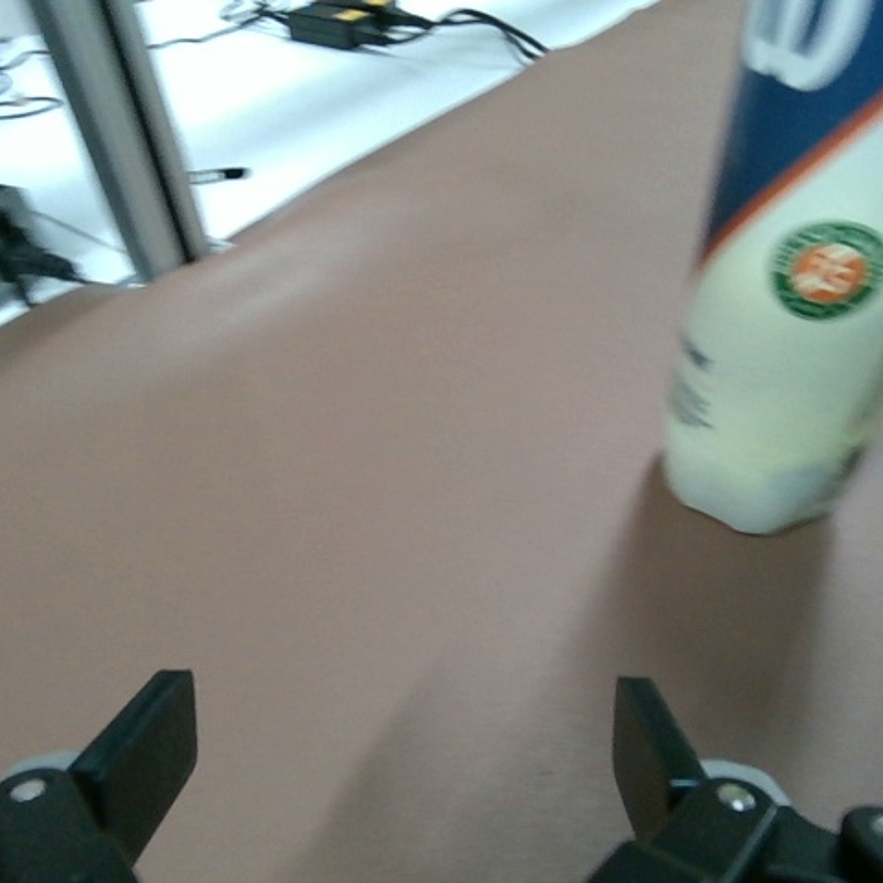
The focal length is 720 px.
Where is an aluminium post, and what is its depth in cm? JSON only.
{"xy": [114, 129], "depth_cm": 35.7}
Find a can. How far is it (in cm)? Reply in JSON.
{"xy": [814, 313], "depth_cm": 19.9}
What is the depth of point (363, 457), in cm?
31.7
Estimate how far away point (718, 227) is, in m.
0.204
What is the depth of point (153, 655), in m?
0.251
